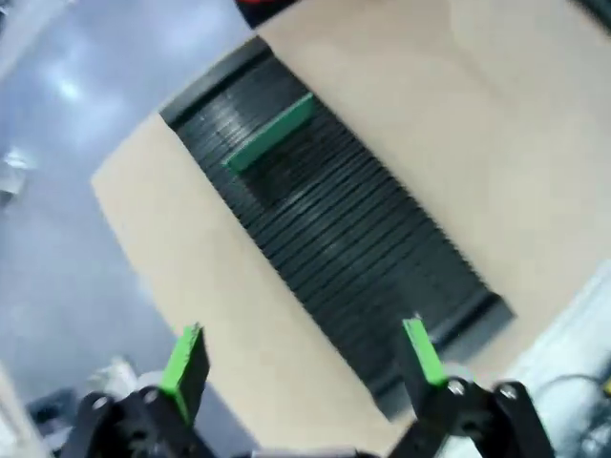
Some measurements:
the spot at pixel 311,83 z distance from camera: 44.4 centimeters
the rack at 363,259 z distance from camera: 37.4 centimeters
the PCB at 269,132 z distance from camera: 37.4 centimeters
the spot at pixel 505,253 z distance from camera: 36.8 centimeters
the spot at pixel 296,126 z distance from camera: 40.5 centimeters
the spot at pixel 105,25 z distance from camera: 172.9 centimeters
